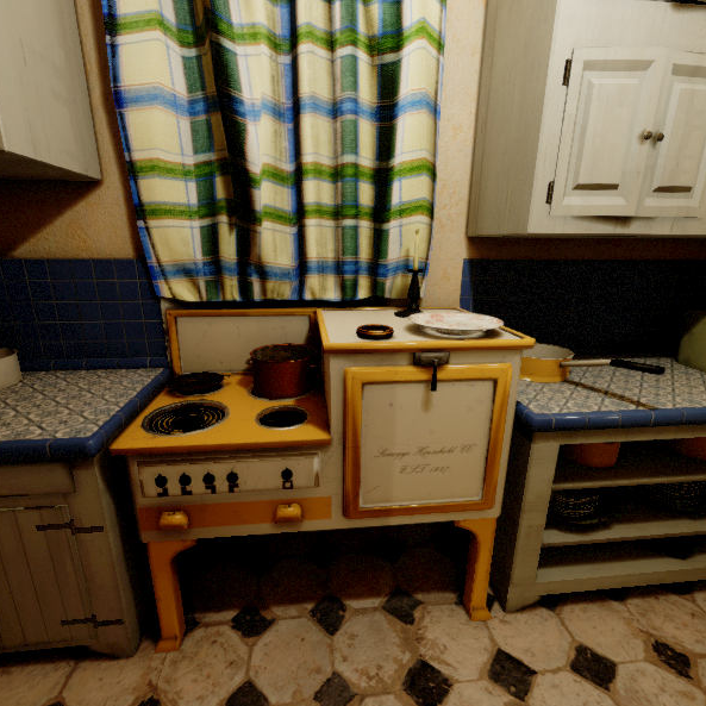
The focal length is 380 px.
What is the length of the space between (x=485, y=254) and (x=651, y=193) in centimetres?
60

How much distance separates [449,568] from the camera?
1.63 meters

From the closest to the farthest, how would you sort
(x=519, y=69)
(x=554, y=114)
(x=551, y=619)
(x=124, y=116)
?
1. (x=554, y=114)
2. (x=519, y=69)
3. (x=124, y=116)
4. (x=551, y=619)

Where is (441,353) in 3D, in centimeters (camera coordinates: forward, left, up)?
(109, -25, 0)

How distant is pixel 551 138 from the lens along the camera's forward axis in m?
1.13

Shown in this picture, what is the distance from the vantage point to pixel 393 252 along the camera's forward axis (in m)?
1.52

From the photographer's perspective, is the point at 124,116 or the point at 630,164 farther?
the point at 124,116

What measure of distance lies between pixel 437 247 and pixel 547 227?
514mm

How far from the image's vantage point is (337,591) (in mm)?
1510

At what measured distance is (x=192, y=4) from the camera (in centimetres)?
129

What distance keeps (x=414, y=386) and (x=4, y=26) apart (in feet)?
4.67

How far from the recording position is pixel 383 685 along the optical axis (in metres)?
1.19

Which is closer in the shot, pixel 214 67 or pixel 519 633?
pixel 214 67

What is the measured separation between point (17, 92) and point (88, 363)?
0.95m

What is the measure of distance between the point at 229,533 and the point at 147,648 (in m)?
0.54

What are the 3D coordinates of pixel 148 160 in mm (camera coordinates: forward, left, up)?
(1349, 736, 692)

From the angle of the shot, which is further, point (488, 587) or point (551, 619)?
point (488, 587)

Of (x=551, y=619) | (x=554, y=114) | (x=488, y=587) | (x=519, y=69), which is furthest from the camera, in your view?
(x=488, y=587)

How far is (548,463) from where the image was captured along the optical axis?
127 cm

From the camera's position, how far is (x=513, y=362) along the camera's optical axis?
115 centimetres

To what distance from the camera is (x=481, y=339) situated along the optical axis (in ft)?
3.64

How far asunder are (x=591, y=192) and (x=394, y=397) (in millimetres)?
874

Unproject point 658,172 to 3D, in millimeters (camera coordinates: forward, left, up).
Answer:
(1190, -938, 556)
